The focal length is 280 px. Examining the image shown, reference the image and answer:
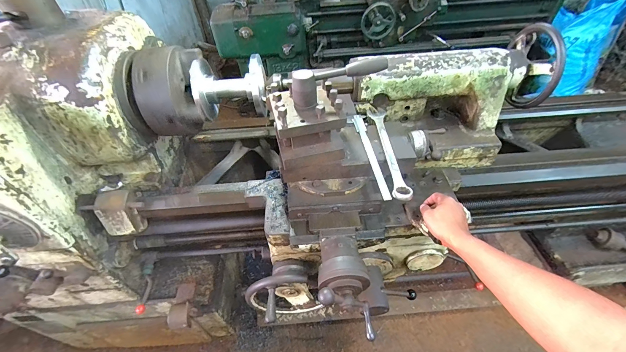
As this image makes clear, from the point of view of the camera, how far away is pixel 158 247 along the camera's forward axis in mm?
944

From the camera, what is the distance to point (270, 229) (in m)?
0.657

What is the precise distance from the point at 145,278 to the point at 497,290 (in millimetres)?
1020

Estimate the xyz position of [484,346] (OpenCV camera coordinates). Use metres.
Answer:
(0.772, 0.767, 1.249)

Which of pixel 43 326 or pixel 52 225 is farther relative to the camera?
pixel 43 326

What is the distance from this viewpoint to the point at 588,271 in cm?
99.3

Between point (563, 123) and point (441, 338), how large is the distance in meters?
1.039

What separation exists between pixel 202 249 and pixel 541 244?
131.5cm

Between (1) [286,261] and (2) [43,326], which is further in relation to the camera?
(2) [43,326]

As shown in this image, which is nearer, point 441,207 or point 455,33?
point 441,207

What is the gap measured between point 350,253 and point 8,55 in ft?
2.738

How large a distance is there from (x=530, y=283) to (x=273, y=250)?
515mm

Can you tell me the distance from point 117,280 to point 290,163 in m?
0.693

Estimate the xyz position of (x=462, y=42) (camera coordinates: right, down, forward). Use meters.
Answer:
(1.100, -0.979, 2.045)

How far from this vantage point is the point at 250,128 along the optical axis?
1042 millimetres

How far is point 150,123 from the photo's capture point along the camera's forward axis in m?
0.689

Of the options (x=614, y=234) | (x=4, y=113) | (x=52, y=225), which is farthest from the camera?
(x=614, y=234)

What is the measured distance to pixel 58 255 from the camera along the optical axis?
0.724m

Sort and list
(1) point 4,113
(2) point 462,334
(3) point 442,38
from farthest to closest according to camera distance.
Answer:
(3) point 442,38 → (2) point 462,334 → (1) point 4,113

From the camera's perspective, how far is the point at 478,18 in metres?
2.089

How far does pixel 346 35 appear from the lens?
215.7 centimetres

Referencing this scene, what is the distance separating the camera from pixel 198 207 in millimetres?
795

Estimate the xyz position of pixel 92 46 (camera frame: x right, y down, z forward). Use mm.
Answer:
(-486, -285, 612)
